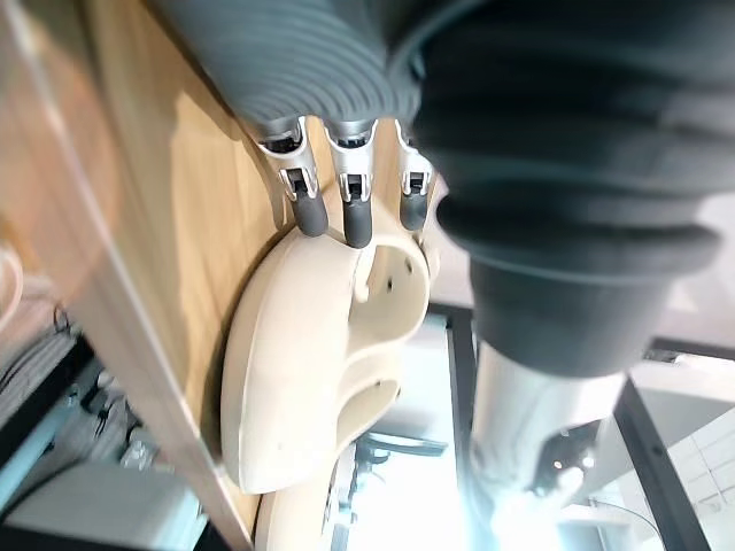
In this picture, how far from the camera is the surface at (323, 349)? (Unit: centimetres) 11.6 centimetres
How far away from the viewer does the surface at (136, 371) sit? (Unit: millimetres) 88 millimetres
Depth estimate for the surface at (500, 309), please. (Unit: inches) 2.4 inches
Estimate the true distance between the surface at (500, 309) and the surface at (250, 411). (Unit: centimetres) 7.9 centimetres
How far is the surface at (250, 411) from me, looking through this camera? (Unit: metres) 0.102 metres
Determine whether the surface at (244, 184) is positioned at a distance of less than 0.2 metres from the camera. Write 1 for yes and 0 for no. 1
